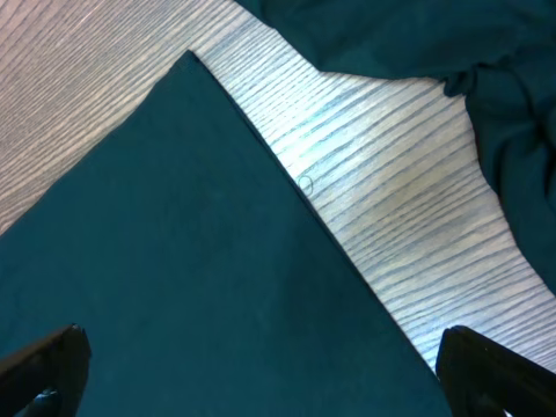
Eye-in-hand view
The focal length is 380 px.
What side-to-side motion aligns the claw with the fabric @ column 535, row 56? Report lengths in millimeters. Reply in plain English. Laterally, the fabric @ column 535, row 56 lies away from the gripper tips by 159 mm right.
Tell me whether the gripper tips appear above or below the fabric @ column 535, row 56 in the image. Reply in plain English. The gripper tips appear below the fabric @ column 535, row 56 in the image.
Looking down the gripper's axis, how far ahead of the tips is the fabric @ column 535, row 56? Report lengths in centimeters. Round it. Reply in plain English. Depth-wise, along the approach, the fabric @ column 535, row 56 lies in front of the fingers by 16 cm.
